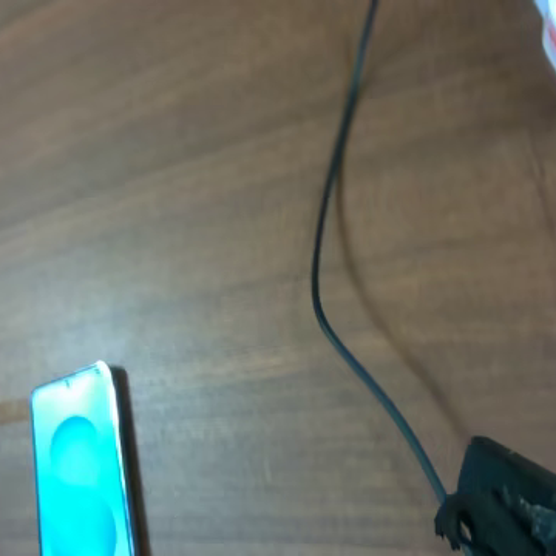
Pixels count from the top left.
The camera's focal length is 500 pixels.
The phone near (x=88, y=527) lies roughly 23.2 centimetres from the fingertips.
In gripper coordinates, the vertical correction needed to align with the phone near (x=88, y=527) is 17.8 centimetres down.
